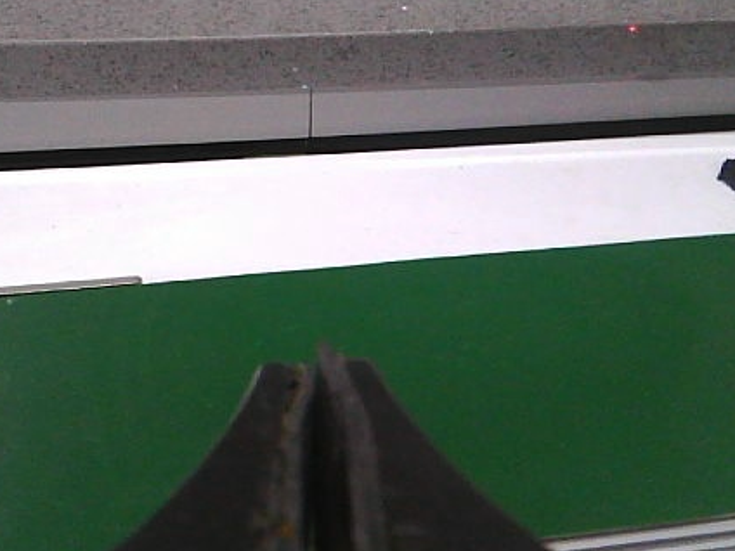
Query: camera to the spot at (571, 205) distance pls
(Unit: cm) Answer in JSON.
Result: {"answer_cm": 57.4}
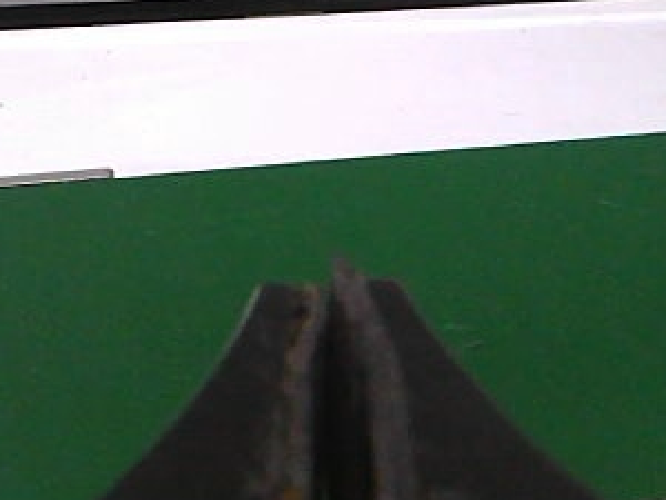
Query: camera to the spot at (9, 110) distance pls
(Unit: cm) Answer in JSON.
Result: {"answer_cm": 53.1}
